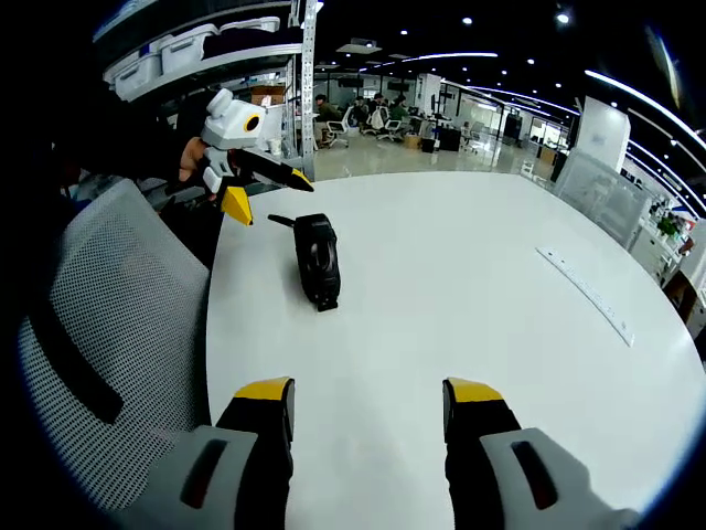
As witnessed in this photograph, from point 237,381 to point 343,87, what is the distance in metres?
6.361

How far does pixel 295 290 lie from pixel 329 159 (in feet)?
11.886

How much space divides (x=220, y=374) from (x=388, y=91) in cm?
653.8

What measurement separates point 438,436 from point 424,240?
0.990 ft

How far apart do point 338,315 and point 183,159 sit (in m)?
0.305

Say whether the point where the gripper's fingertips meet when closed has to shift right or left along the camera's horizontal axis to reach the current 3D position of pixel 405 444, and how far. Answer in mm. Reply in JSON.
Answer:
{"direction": "right", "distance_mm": 33}

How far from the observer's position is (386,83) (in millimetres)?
4536

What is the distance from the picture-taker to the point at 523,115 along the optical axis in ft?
12.926

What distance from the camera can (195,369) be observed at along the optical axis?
0.203 metres

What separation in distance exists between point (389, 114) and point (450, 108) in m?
1.788

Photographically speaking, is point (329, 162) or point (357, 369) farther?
point (329, 162)

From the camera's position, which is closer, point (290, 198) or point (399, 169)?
point (290, 198)

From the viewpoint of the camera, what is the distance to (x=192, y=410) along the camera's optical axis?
0.534ft

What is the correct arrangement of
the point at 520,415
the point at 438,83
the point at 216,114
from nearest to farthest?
1. the point at 520,415
2. the point at 216,114
3. the point at 438,83

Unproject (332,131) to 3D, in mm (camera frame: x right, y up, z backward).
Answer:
(-549, 2647, -3864)

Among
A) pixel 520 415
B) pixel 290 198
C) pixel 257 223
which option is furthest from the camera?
pixel 290 198

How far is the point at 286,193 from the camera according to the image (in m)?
0.524

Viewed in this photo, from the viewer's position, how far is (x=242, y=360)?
210 millimetres

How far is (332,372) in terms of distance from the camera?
208mm

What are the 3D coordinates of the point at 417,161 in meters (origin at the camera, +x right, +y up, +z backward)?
(0.887, 1.732, -3.345)

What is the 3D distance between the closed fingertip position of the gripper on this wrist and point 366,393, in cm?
8.4

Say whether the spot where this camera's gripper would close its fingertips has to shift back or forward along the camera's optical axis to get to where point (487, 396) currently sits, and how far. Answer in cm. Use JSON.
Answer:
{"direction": "back", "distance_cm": 4.7}

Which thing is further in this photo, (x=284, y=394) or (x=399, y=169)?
(x=399, y=169)

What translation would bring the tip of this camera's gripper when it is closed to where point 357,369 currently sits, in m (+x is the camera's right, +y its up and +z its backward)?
(-0.007, -0.033, -0.087)

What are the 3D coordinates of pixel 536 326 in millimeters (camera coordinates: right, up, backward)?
(236, -74, -244)

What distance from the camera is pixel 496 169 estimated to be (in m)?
3.491

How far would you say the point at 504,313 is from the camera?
0.264 metres
